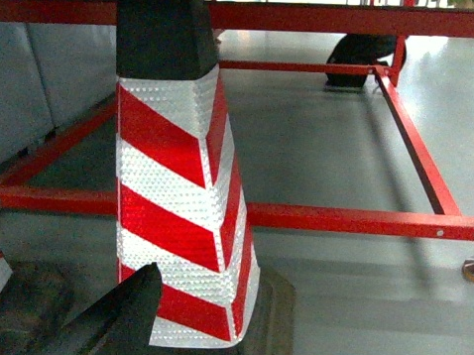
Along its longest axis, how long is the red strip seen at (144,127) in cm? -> It measures roughly 12.1cm.
